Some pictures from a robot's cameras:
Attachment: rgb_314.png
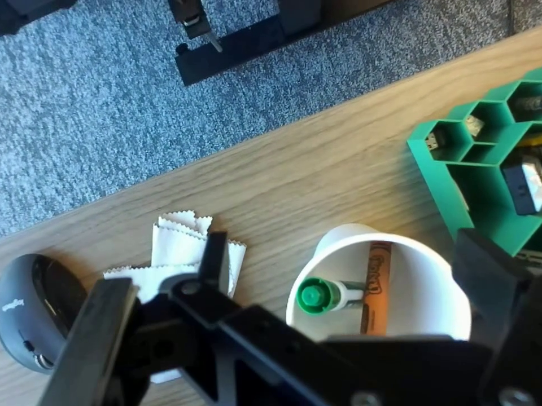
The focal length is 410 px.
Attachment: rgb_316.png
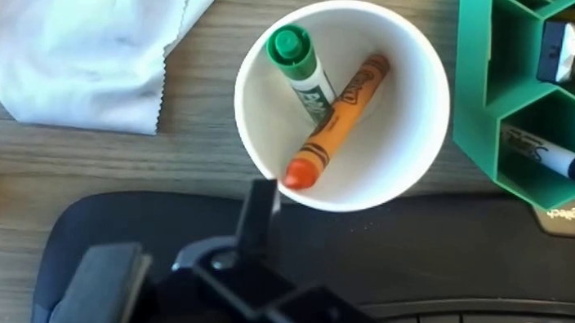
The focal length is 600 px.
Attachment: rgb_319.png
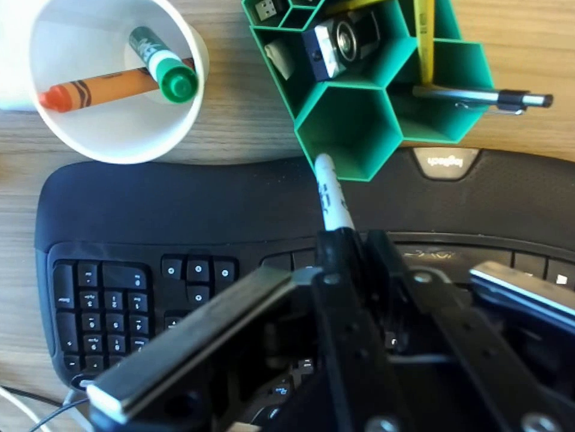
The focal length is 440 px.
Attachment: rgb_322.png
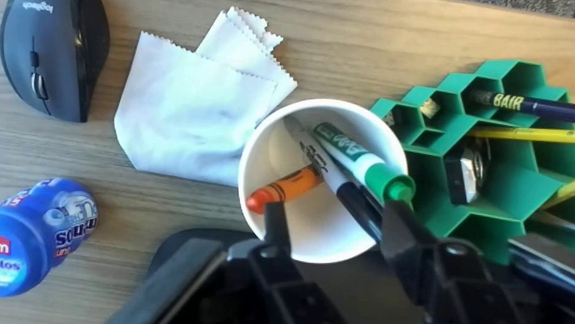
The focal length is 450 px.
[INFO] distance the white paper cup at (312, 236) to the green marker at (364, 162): 5.7 cm
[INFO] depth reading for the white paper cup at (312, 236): 26.4 cm
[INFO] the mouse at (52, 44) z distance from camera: 28.9 cm
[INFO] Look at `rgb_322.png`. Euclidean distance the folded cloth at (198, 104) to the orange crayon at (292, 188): 11.2 cm
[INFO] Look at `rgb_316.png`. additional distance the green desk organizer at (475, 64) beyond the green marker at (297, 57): 6.7 cm
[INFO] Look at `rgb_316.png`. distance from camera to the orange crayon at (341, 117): 28.3 cm
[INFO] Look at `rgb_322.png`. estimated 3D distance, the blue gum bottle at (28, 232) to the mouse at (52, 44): 12.4 cm
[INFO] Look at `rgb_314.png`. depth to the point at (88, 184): 110.0 cm
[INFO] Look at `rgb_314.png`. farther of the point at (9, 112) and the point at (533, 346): the point at (9, 112)
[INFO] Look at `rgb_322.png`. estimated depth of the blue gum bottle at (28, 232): 25.6 cm
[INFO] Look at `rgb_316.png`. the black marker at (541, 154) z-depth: 28.9 cm
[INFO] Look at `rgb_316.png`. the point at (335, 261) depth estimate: 35.6 cm
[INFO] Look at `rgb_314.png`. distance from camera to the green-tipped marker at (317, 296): 19.9 cm
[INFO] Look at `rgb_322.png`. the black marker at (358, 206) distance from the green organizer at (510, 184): 11.8 cm
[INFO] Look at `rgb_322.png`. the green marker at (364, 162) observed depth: 23.7 cm
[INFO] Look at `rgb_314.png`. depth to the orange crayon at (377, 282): 26.0 cm
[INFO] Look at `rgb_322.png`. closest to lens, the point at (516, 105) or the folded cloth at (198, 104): the point at (516, 105)
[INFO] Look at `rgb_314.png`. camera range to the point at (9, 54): 107.9 cm
